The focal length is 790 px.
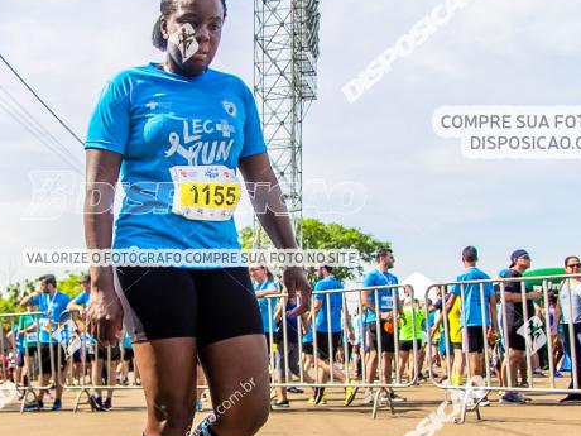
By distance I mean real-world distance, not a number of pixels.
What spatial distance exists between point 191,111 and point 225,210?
14.3 inches

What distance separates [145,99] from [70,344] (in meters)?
8.75

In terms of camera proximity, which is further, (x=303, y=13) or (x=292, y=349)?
(x=303, y=13)

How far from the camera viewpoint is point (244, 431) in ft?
8.92

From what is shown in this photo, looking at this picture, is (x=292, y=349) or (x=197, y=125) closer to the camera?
(x=197, y=125)

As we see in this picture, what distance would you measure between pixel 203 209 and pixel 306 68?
40.6 m

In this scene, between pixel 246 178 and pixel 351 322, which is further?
pixel 351 322

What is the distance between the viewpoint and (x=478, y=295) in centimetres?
898

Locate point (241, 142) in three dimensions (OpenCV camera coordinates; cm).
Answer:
(-18, -28, 296)

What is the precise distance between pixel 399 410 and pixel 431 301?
1.30 m

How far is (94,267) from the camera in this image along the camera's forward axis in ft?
8.36

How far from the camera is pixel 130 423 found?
8173 mm

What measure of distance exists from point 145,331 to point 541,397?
1002 centimetres

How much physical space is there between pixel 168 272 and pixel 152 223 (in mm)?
192

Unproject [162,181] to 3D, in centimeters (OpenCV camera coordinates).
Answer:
(-44, -13, 266)

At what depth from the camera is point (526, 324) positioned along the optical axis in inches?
314

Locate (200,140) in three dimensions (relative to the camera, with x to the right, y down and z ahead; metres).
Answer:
(-0.32, -0.27, 2.76)

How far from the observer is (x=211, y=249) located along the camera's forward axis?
108 inches

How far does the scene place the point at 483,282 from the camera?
8463mm

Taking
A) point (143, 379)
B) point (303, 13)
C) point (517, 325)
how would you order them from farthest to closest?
point (303, 13), point (517, 325), point (143, 379)

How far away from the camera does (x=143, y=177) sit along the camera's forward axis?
268 cm

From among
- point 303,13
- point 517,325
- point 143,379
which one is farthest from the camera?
point 303,13

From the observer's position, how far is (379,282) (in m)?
10.0
